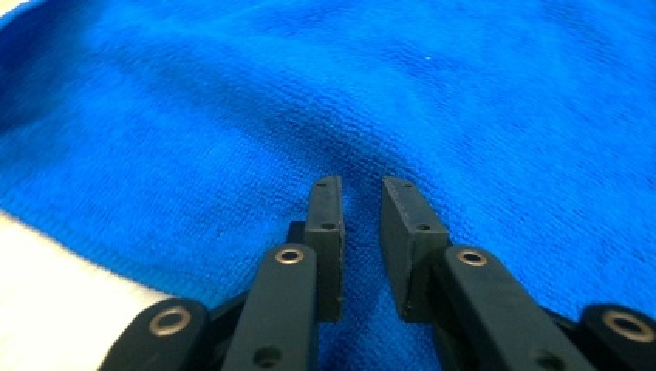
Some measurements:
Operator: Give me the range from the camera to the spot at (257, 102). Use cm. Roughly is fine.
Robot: About 14 centimetres.
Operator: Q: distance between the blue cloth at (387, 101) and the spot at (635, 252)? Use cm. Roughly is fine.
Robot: About 11 centimetres.
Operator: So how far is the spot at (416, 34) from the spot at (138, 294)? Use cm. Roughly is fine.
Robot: About 18 centimetres.
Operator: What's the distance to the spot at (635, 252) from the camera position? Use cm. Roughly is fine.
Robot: About 12 centimetres.
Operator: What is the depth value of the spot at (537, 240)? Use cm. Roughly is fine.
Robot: About 12 centimetres.
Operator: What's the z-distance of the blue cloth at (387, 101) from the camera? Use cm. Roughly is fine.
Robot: About 15 centimetres.
